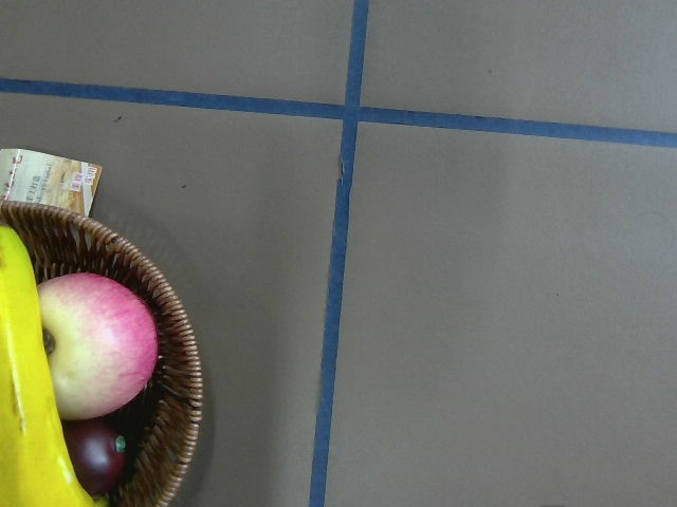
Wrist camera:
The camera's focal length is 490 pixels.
Question: Want the banana farther from the image centre? Push it from which side, right or left?
Answer: right

Question: If you pan a magnifier upward starting at the photo's bottom edge, which of the banana or the pink apple does it pass over first?
Answer: the banana

Question: Pulling the dark red fruit at (95, 444) to centre it in the picture: is the leading edge its right or left side?
Answer: right

